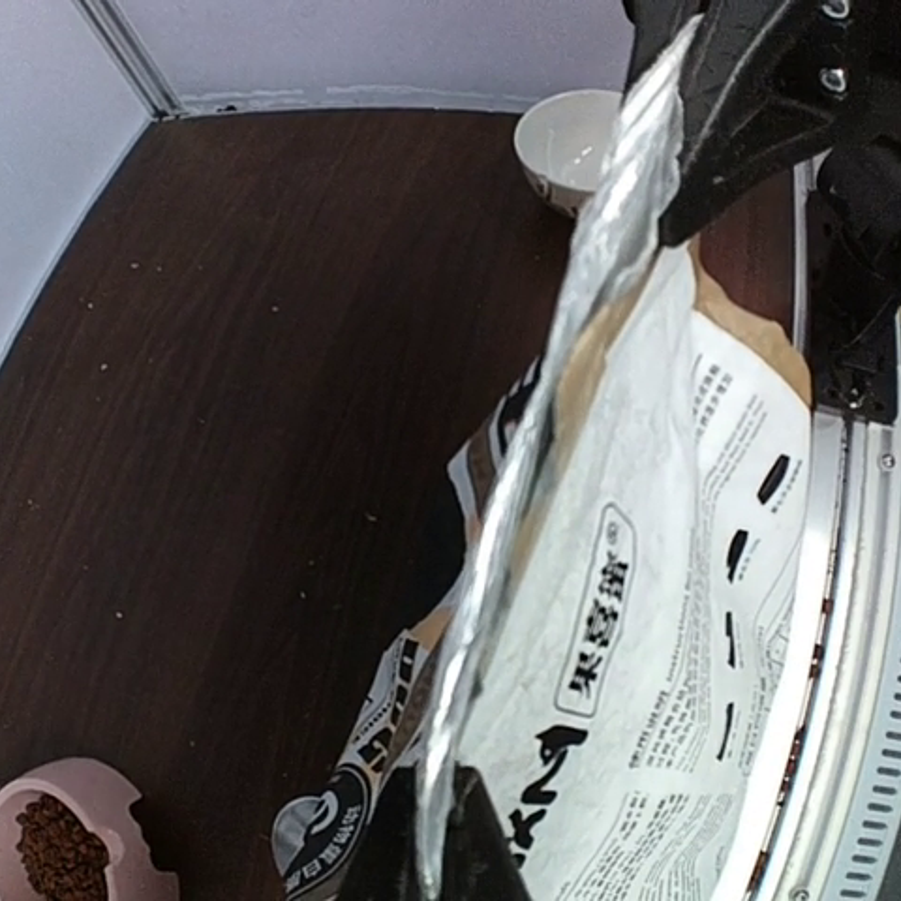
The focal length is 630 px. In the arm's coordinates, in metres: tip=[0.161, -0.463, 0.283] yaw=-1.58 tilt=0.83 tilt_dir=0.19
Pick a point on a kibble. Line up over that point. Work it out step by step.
Kibble: at (64, 858)
Going straight down, the gripper lands at: (536, 735)
Error right in the image ~ -0.307 m
Error up in the image ~ -0.110 m
Image right, in the arm's axes = (cos(yaw), sin(yaw)) = (cos(-1.58), sin(-1.58)) = (-0.009, -1.000)
Image up, in the arm's axes = (-sin(yaw), cos(yaw)) = (1.000, -0.009)
Move = error right * image right + error up * image up = -0.307 * (-0.009, -1.000) + (-0.110) * (1.000, -0.009) = (-0.107, 0.308) m
Target = tip + move = (0.161, -0.463) + (-0.107, 0.308) = (0.054, -0.155) m
Length of the move = sqrt((-0.107)**2 + 0.308**2) = 0.326 m
Lined up already (within 0.02 m)? 0.326 >= 0.02, so no
